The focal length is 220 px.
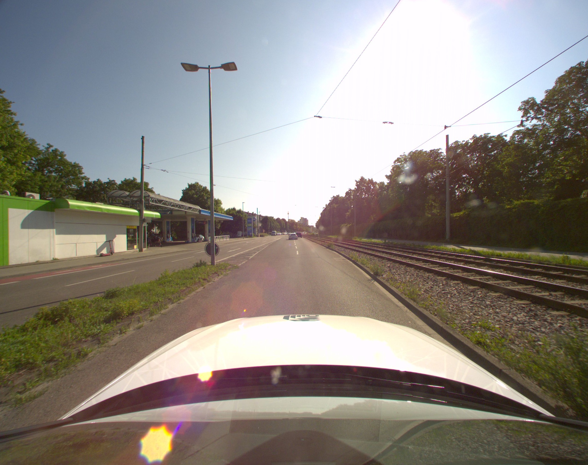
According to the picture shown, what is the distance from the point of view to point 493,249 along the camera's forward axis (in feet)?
45.3

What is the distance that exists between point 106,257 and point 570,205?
3008cm

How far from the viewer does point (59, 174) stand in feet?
132

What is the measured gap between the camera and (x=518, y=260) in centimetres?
996

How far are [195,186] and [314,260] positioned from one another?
62093mm

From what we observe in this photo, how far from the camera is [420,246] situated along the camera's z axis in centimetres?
1865

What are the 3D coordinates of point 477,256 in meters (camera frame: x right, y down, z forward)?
(9.39, 1.29, 11.51)

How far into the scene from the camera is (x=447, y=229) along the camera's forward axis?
71.4 ft

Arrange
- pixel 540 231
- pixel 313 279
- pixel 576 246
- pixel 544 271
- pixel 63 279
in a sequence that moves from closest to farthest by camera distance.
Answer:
pixel 313 279
pixel 544 271
pixel 63 279
pixel 576 246
pixel 540 231

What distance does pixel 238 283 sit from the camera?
671 cm

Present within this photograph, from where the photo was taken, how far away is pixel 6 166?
22.2m

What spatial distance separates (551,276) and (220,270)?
1100cm

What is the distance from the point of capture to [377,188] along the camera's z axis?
50.6 m

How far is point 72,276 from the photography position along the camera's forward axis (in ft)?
30.4

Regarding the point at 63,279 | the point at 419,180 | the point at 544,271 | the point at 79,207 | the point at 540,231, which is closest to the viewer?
the point at 544,271

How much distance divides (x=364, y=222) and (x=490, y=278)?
47396 millimetres

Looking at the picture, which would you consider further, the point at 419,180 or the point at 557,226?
the point at 419,180

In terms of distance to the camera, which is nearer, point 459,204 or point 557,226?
point 557,226

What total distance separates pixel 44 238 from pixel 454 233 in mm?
31684

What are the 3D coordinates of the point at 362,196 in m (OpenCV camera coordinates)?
(16.74, -8.82, 57.30)

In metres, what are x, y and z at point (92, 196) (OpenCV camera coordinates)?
(-40.88, -6.71, 43.69)

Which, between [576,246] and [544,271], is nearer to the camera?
[544,271]

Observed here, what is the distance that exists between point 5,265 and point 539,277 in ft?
78.1
